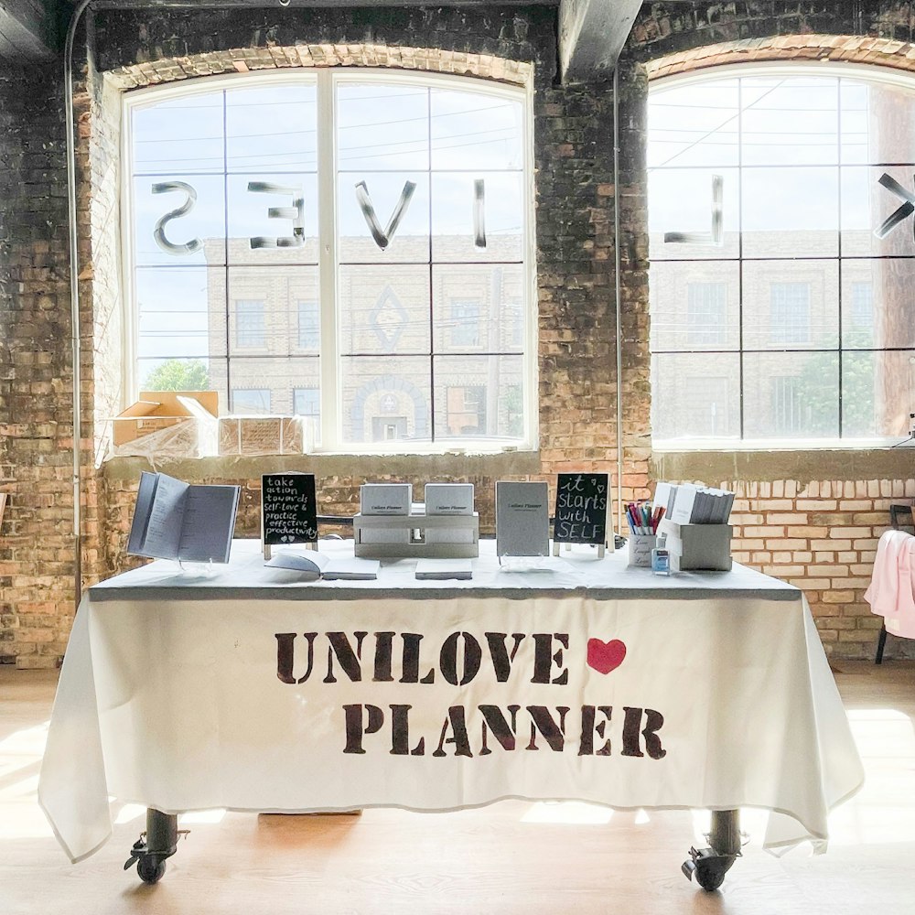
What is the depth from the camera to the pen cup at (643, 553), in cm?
224.2
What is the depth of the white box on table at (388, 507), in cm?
243.2
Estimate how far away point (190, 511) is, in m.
2.152
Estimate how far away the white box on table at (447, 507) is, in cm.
240.6
